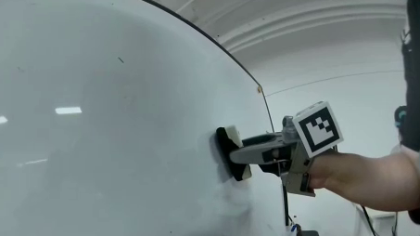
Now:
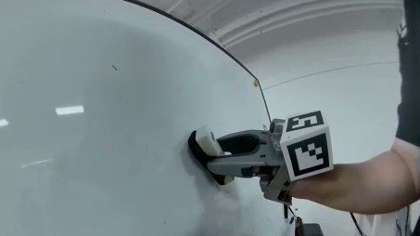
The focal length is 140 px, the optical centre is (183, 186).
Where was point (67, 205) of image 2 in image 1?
[60, 206]
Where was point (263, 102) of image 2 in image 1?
[266, 109]
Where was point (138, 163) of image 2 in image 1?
[140, 164]
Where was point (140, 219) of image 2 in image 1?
[139, 224]
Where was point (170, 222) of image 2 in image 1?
[171, 228]
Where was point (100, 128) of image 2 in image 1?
[101, 124]
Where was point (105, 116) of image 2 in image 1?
[106, 112]
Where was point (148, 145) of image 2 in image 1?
[151, 145]
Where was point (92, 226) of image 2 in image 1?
[87, 229]
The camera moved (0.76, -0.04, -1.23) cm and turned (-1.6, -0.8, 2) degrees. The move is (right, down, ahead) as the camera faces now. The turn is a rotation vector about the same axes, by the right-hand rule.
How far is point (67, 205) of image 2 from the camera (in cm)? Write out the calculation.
Same point in image 1: (60, 206)
Lens distortion: too large to triangulate
Depth by eye ≈ 12.9 cm
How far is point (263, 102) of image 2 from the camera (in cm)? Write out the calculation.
Same point in image 1: (266, 109)
Lens distortion: too large to triangulate
Depth by eye ≈ 64.7 cm
